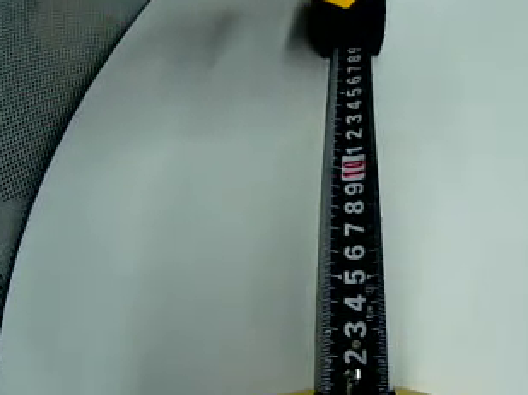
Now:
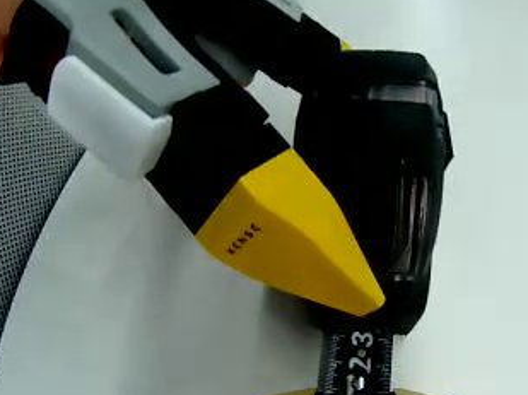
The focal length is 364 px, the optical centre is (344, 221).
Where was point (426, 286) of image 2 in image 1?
[382, 7]
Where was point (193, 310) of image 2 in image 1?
[237, 67]
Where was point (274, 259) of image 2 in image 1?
out of view
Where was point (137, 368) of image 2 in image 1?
[193, 105]
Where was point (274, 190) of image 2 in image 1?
out of view
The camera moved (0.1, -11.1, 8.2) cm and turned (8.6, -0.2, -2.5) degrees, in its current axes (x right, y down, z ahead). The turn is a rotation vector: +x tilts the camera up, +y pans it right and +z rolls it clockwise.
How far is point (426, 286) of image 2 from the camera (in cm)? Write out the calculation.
Match in image 1: (382, 7)
Lens distortion: too large to triangulate
Depth ~ 11.1 cm
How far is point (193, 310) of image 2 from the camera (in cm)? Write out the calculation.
Match in image 1: (237, 67)
Lens distortion: too large to triangulate
Depth ~ 15.0 cm
